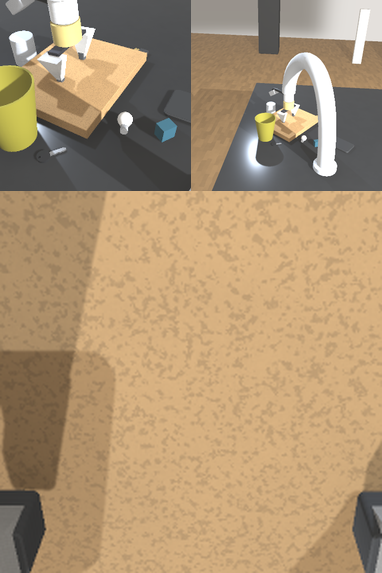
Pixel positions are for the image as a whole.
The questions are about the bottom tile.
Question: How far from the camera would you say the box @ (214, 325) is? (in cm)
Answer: 11.4 cm

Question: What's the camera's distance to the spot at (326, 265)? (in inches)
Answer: 4.2 in

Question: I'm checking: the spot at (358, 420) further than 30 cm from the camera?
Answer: no

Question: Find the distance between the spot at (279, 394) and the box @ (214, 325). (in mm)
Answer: 20 mm

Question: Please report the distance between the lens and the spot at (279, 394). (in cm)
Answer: 12.0 cm

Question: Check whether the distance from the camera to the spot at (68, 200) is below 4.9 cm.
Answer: no

